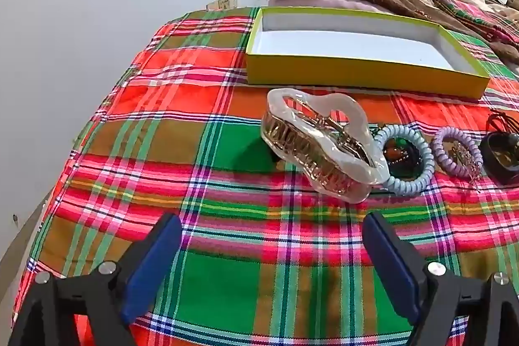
1. Would a ruler show the hair clip at (342,161) as wider than 10 cm? Return a boolean.
False
2. How far does the plaid bedcover at (273,302) lie from the point of view of this shot?
The depth of the plaid bedcover at (273,302) is 11.7 cm.
3. Depth of the yellow box at (296,45) from the viewer?
The camera is separated from the yellow box at (296,45) by 30.2 cm.
